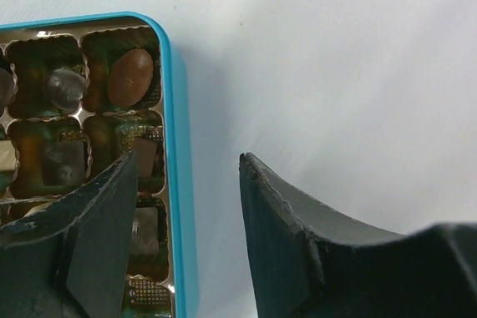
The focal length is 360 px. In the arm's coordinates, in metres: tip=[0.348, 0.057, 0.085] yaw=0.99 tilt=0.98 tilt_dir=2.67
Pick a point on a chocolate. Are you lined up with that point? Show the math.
Chocolate: at (132, 69)
Spot straight below the gripper: (209, 155)
Offset right in the image ≈ -0.040 m
Offset up in the image ≈ 0.049 m
Image right, in the arm's axes = (cos(yaw), sin(yaw)) = (cos(0.99), sin(0.99)) = (0.549, 0.836)
Image up, in the arm's axes = (-sin(yaw), cos(yaw)) = (-0.836, 0.549)
Move = offset right · image right + offset up · image up = -0.040 · (0.549, 0.836) + 0.049 · (-0.836, 0.549) = (-0.063, -0.007) m
Goal = tip + move = (0.348, 0.057) + (-0.063, -0.007) = (0.285, 0.050) m
Length of the move = √((-0.063)² + (-0.007)²) = 0.063 m
Lined up (within 0.02 m)? 0.063 ≥ 0.02, so no
